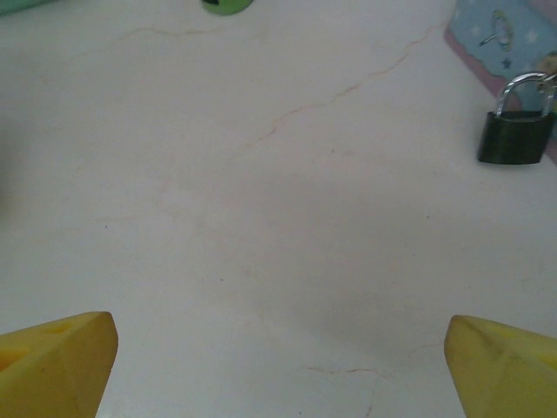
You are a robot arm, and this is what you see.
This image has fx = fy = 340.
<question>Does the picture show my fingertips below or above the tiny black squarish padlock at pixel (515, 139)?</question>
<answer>below</answer>
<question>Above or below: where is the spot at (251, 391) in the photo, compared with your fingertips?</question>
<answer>below</answer>
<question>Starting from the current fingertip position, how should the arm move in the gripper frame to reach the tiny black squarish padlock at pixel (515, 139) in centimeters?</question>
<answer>right by 13.1, up by 2.2 and forward by 12.0</answer>
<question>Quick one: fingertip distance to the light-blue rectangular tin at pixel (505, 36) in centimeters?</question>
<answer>20.9</answer>
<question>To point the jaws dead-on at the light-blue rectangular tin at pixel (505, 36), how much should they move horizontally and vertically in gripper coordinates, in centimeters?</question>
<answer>right by 12.7 and up by 7.4</answer>
